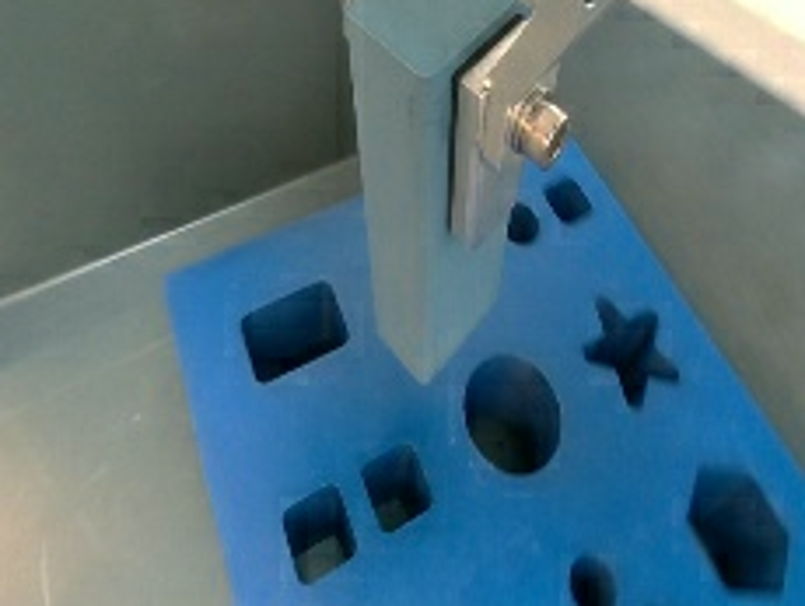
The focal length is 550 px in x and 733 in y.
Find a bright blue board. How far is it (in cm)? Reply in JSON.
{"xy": [470, 597], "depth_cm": 20.0}
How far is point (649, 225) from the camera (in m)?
0.326
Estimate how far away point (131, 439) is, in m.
0.264
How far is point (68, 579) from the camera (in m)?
0.234
